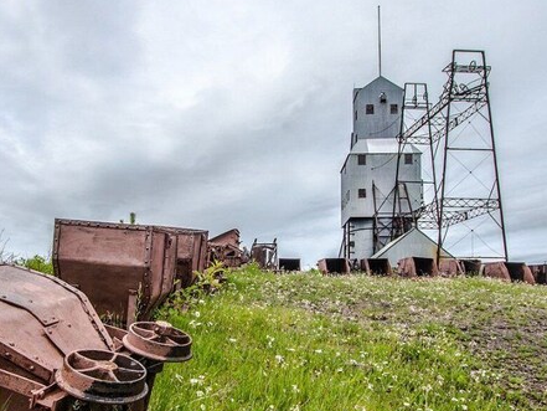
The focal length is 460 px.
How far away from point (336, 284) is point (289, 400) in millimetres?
9843

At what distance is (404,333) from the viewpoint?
8237 mm

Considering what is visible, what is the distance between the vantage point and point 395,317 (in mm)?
9608

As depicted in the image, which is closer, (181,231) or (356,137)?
(181,231)

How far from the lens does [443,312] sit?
34.1 ft

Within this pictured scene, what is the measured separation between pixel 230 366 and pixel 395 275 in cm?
1847

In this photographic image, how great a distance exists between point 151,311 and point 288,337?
2.17m

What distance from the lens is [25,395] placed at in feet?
7.31

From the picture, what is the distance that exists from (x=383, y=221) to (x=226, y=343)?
3678 cm

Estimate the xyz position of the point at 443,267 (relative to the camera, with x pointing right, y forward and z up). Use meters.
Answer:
(8.27, 23.71, -3.19)

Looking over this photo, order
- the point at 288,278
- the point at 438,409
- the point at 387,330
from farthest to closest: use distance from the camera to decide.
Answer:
the point at 288,278 > the point at 387,330 > the point at 438,409

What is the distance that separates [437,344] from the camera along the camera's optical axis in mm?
7559

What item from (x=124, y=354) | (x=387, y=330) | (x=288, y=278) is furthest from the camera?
(x=288, y=278)

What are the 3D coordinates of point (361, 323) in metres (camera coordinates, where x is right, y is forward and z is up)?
(1.64, 8.74, -2.25)

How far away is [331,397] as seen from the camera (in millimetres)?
4734

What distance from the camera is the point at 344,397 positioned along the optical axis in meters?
4.84

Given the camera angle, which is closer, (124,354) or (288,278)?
(124,354)

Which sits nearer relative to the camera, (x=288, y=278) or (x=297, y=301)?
(x=297, y=301)

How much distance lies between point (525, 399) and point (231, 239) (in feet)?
36.7

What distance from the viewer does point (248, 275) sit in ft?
48.7

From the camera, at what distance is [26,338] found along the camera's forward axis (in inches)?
104

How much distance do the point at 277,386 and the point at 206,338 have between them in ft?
5.11

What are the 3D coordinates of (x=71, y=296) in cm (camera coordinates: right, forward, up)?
(-179, 385, -80)
